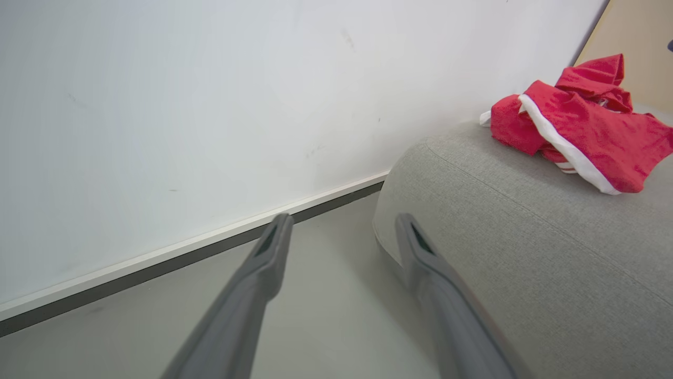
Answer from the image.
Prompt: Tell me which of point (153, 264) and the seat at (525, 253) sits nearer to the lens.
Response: the seat at (525, 253)

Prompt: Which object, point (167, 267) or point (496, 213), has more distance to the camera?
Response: point (167, 267)

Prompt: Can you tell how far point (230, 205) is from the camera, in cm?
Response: 54.2 cm

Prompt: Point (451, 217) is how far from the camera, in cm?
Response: 38.0 cm

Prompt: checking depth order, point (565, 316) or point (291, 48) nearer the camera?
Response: point (565, 316)

